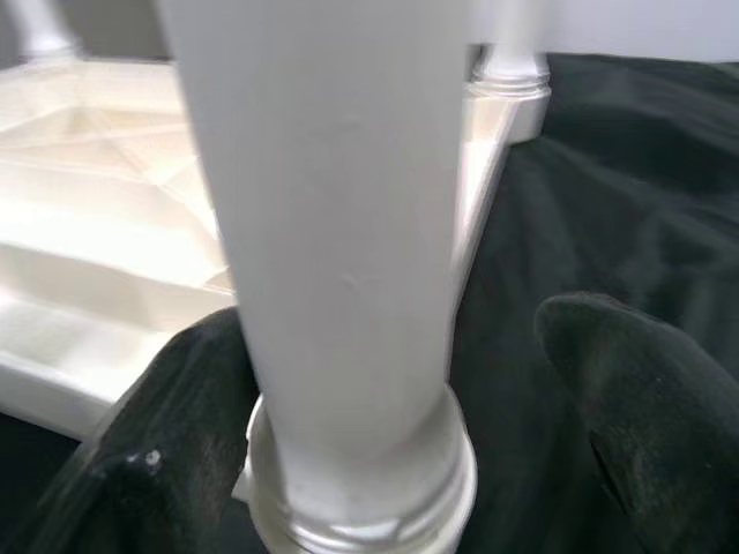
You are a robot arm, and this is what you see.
Q1. Estimate the true distance between the surface at (304, 321) and the socket collar near (371, 507). A rough figure will do.
A1. About 4cm.

Q2. Estimate the true distance between the surface at (389, 397) and the surface at (169, 369). A rough figure will do.
A2. About 3cm.

Q3. Estimate the true distance between the surface at (271, 338) and the surface at (408, 362). A rough figure will do.
A3. About 2cm.

Q4. Estimate the true distance between the surface at (377, 494) and the surface at (582, 343). A rough figure will do.
A4. About 4cm.

Q5. depth of the socket collar near (371, 507)
A rough figure will do.
A5. About 7cm.

